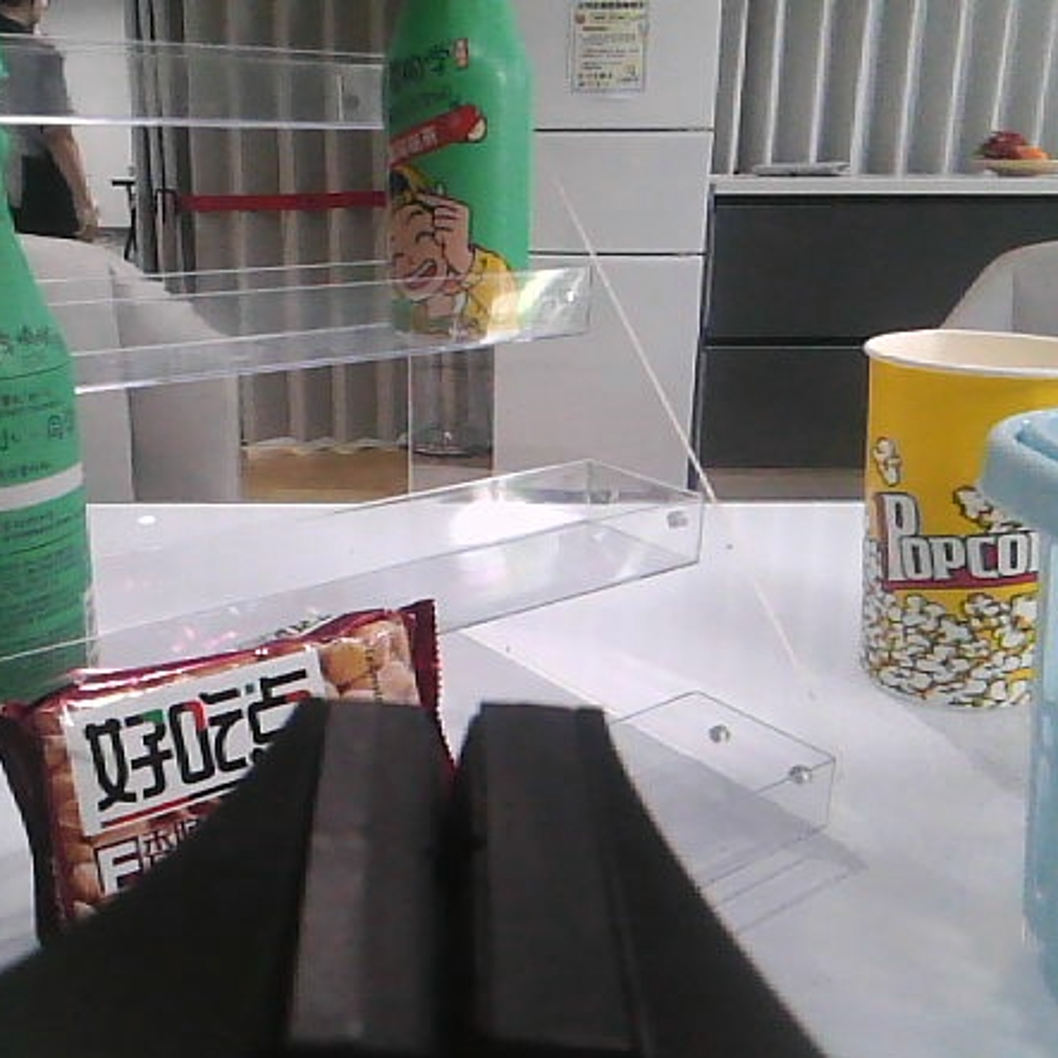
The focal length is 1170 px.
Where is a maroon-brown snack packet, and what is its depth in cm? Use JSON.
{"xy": [122, 758], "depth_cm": 32.9}
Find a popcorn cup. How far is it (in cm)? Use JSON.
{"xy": [951, 567], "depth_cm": 57.8}
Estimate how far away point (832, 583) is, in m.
0.781
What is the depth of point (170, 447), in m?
1.659
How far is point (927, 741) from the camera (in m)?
0.571
